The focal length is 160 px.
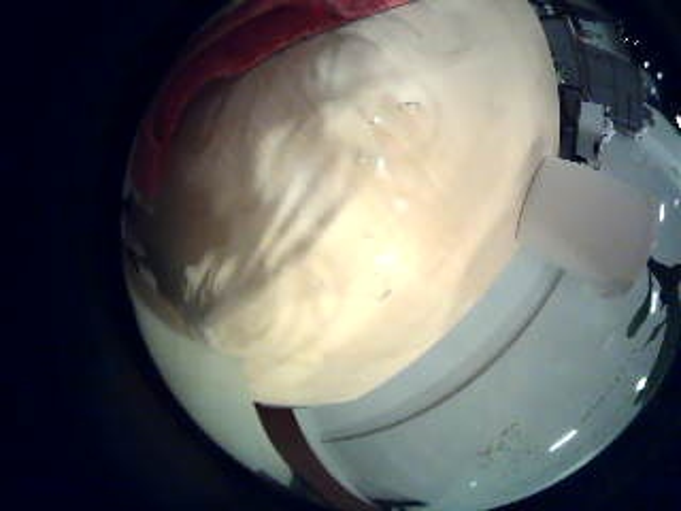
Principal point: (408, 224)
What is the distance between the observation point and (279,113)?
4.0cm

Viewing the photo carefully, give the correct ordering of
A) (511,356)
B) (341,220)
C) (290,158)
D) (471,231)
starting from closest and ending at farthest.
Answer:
(290,158) < (341,220) < (471,231) < (511,356)

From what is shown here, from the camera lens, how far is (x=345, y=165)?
0.210 ft

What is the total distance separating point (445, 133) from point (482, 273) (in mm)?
212

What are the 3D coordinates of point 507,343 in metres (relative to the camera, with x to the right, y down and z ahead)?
(0.421, 0.505, 0.506)

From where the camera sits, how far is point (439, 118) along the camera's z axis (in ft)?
0.253

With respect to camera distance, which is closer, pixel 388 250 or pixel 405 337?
pixel 388 250

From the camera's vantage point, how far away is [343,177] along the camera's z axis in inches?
2.59

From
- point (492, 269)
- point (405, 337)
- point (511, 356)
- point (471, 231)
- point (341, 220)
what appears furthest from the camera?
point (511, 356)

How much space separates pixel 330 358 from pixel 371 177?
176 mm

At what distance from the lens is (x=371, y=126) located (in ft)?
0.203

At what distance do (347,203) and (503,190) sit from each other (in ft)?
0.504

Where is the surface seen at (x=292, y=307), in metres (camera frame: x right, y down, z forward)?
(-0.071, 0.050, 0.077)

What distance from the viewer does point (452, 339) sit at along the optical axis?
628 millimetres

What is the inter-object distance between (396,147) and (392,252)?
0.205 feet

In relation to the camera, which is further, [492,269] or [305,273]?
[492,269]

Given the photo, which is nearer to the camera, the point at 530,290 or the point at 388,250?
the point at 388,250

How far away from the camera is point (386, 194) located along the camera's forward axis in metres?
0.081

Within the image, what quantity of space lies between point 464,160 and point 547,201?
17.0cm

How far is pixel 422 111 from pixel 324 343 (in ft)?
0.594

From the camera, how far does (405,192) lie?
87 millimetres

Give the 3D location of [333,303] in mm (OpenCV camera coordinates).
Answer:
(-50, 52, 93)

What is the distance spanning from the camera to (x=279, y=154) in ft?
0.154
